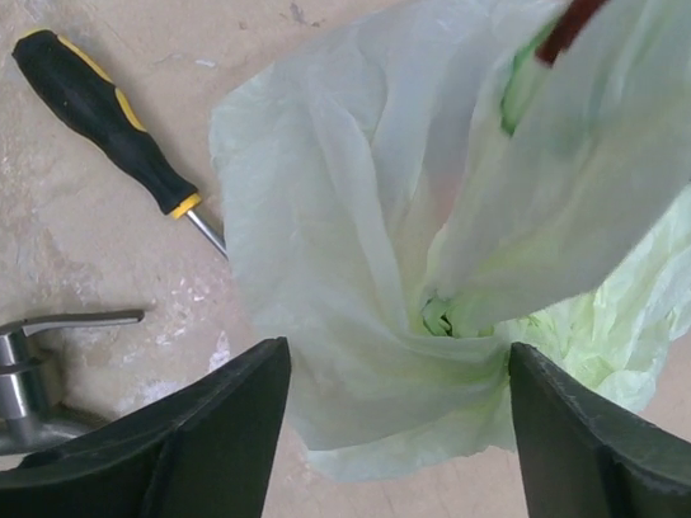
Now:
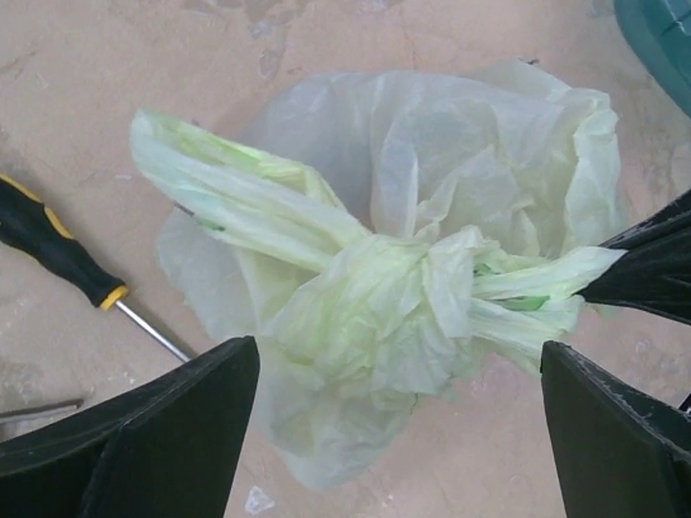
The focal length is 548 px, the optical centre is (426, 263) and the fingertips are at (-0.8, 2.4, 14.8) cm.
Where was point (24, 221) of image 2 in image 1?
[92, 104]
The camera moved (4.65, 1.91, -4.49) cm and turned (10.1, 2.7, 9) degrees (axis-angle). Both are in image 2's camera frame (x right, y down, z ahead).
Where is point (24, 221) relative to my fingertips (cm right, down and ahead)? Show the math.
In image 1: (92, 104)
Lens distortion: small
Without the rotation = (92, 104) rotated by (-10.1, -2.7, -9) degrees = (52, 257)
Parallax in y = 257 - 221 = 36 px
Pixels from centre = 257 - 263 = -6 px
Depth = (focal length * move down - pixels from centre * move ahead) / parallax = (548 * 1.91 - (-6) * (-4.49)) / 36 = (1046.68 - 26.94) / 36 = 1019.74 / 36 = 28.3 cm
Right of the camera ~ -21.1 cm
Down from the camera ~ -2.2 cm
Offset = (right, down, depth) - fingertips = (-21.1, -2.2, 28.3) - (-0.8, 2.4, 14.8) = (-20.3, -4.6, 13.5) cm
If I closed now, would that point be between the fingertips? no
